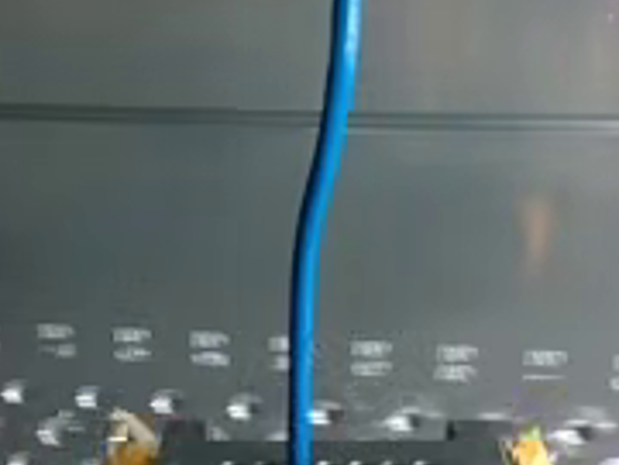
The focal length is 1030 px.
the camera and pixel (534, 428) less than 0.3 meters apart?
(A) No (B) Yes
(B) Yes
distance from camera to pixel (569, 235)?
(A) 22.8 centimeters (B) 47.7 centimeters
(A) 22.8 centimeters
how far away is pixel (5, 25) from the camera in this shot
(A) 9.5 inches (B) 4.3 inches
(A) 9.5 inches
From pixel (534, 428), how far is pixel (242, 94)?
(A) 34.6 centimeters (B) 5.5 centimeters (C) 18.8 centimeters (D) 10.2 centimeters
(D) 10.2 centimeters
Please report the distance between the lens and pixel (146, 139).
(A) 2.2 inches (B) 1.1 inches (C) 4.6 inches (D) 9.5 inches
(D) 9.5 inches
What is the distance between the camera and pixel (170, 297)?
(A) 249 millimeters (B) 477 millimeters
(A) 249 millimeters
